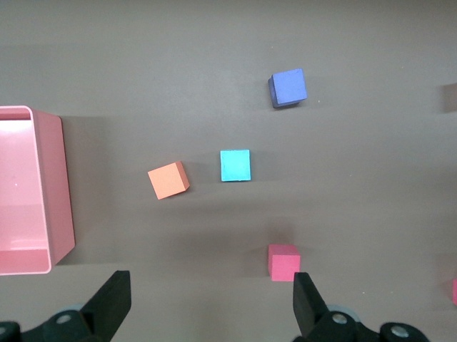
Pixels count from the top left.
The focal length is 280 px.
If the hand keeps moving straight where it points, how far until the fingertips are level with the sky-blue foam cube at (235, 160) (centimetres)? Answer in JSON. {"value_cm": 39.4}
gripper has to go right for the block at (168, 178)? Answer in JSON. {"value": false}
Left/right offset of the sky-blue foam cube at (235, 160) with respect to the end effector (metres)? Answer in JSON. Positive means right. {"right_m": 0.020}
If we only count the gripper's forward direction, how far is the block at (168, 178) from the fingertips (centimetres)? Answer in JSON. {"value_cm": 39.2}
